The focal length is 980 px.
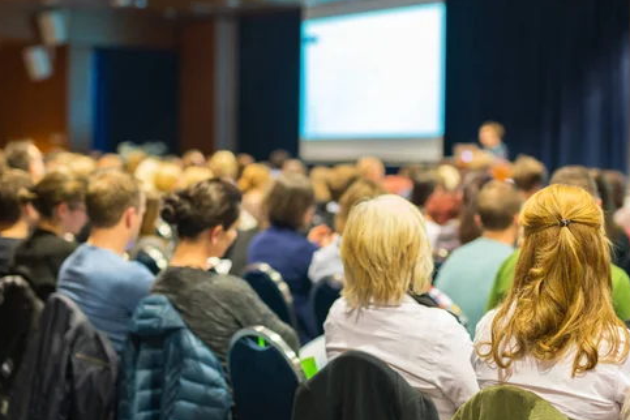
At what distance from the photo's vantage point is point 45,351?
3146 millimetres

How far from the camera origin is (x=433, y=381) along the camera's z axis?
247 centimetres

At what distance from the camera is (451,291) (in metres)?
4.03

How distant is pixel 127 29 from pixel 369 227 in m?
16.3

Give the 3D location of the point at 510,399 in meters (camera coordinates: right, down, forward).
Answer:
(0.37, 0.36, 1.87)

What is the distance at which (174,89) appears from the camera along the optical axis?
66.2 feet

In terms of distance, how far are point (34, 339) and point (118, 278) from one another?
35cm

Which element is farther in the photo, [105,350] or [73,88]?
[73,88]

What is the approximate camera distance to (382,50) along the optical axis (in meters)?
14.3

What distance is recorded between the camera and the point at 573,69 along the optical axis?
511 inches

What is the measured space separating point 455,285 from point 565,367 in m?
1.96

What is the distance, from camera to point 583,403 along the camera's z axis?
6.72ft

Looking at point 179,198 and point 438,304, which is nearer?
point 438,304

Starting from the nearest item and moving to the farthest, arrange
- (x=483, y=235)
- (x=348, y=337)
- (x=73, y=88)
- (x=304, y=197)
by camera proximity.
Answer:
(x=348, y=337)
(x=483, y=235)
(x=304, y=197)
(x=73, y=88)

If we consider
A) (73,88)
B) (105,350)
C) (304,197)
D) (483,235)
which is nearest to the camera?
(105,350)

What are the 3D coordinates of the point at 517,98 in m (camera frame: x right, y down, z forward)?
(2.84, -1.57, 13.76)

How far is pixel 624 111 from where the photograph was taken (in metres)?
12.3

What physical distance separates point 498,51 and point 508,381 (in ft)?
40.3

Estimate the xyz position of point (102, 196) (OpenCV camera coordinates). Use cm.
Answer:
(-76, -5, 351)

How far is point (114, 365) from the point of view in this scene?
123 inches

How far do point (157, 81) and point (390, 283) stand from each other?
59.2 ft

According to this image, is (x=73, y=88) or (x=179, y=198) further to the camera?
(x=73, y=88)

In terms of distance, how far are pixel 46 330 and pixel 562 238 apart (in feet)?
5.77
